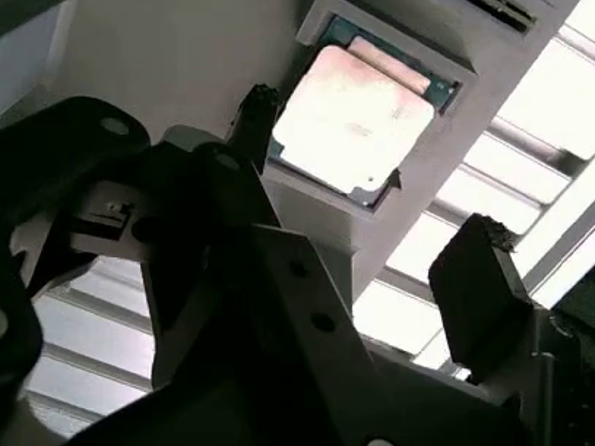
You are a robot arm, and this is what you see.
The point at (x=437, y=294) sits 0.146 m from the camera.
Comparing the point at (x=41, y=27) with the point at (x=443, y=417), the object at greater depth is the point at (x=41, y=27).
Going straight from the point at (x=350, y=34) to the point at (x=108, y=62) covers 0.077 m.
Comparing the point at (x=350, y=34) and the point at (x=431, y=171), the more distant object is the point at (x=431, y=171).
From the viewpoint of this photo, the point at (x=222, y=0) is 0.171 m away.
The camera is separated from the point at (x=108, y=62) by 0.184 m.
